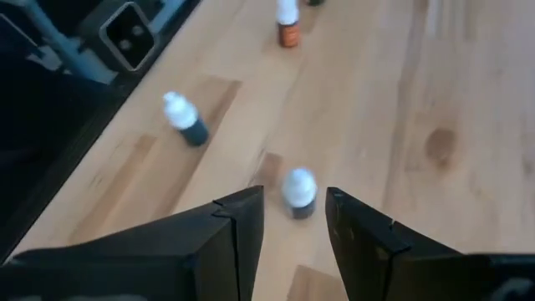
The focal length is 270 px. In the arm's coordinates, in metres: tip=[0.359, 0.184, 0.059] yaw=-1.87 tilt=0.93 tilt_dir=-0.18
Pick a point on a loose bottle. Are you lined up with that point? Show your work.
Loose bottle: at (298, 191)
Spot straight below the gripper: (307, 239)
Error right in the picture ≈ -0.001 m
Error up in the picture ≈ 0.013 m
Picture right, in the arm's axes = (cos(yaw), sin(yaw)) = (cos(-1.87), sin(-1.87)) = (-0.295, -0.956)
Picture up, in the arm's axes = (-sin(yaw), cos(yaw)) = (0.956, -0.295)
Move = error right * picture right + error up * picture up = -0.001 * (-0.295, -0.956) + 0.013 * (0.956, -0.295) = (0.013, -0.003) m
Target = tip + move = (0.359, 0.184) + (0.013, -0.003) = (0.372, 0.181) m
Length of the move = sqrt(0.013^2 + (-0.003)^2) = 0.013 m
Lined up (within 0.02 m)? 0.013 < 0.02, so yes
